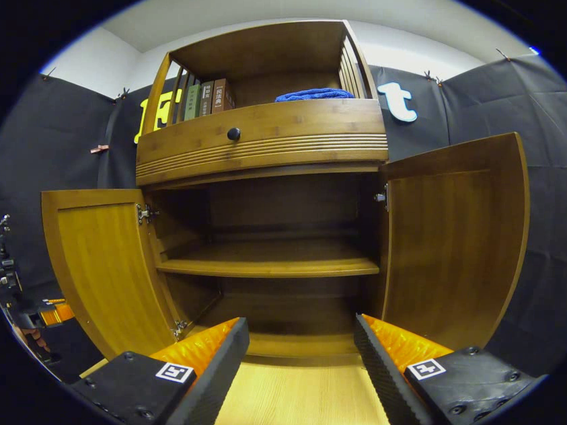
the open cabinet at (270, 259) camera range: 20.7 inches
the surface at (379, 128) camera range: 13.7 inches
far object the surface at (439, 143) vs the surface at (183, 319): the surface at (439, 143)
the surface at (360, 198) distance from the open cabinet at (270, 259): 13.4 inches
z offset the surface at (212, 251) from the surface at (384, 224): 8.2 inches
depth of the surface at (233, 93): 29.0 inches
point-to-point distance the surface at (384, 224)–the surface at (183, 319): 22.8 inches
